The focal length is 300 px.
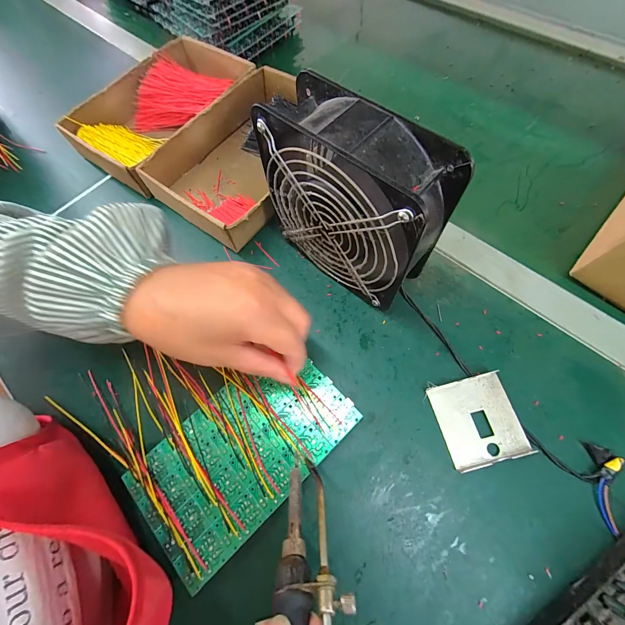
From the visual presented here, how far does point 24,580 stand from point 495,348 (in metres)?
0.37

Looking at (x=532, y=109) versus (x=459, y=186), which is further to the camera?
(x=532, y=109)

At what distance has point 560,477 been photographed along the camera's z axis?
0.782ft

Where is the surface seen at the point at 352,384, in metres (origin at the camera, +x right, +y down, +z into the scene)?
(0.037, 0.067, 0.276)

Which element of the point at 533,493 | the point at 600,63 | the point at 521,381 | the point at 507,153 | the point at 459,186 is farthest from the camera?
the point at 600,63

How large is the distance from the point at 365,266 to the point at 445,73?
1.447ft

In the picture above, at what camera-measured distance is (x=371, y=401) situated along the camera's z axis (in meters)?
0.27

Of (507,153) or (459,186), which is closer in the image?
(459,186)

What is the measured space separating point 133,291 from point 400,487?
24.5cm

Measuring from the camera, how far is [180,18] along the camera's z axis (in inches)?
18.40

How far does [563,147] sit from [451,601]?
52.0cm

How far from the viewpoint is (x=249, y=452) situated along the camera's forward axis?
245 millimetres

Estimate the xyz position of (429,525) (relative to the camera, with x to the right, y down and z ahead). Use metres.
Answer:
(0.091, 0.166, 0.231)

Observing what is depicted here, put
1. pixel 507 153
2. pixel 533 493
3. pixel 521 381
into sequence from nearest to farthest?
pixel 533 493
pixel 521 381
pixel 507 153

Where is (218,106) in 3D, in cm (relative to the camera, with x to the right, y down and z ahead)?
(-11.9, -26.1, 37.6)

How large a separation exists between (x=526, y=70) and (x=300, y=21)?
385mm

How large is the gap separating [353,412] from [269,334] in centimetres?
11.9

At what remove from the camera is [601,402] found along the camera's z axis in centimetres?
26.0

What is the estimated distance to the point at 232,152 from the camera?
15.58 inches

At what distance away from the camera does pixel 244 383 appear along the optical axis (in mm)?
266

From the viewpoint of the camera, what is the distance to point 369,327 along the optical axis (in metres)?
0.30

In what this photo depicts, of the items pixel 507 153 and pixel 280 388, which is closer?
pixel 280 388

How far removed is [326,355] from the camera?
288mm
